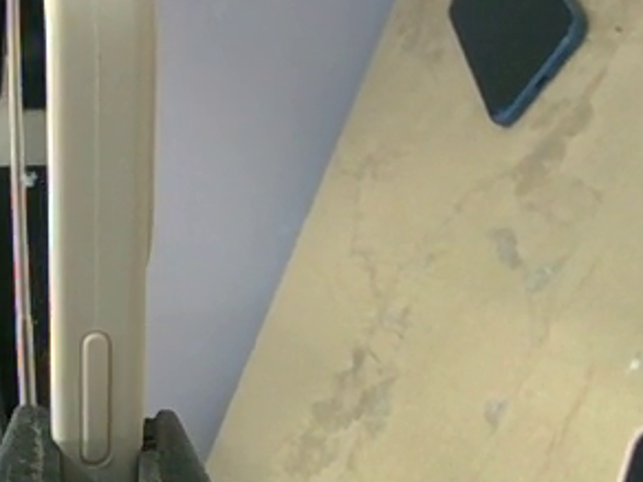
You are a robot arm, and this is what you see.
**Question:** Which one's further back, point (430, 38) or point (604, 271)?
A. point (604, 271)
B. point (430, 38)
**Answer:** B

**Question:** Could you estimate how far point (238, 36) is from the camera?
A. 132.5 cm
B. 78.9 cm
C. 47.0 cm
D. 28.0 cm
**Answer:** B

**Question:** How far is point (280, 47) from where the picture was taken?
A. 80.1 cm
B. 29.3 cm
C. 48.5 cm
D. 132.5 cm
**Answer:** A

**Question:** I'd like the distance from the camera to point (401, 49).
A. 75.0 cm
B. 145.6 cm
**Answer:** A

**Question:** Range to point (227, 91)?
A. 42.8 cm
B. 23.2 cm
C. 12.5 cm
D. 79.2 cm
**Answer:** D

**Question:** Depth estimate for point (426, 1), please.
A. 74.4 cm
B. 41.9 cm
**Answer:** A

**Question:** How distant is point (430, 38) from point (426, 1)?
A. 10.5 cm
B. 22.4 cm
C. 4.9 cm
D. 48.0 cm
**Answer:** C

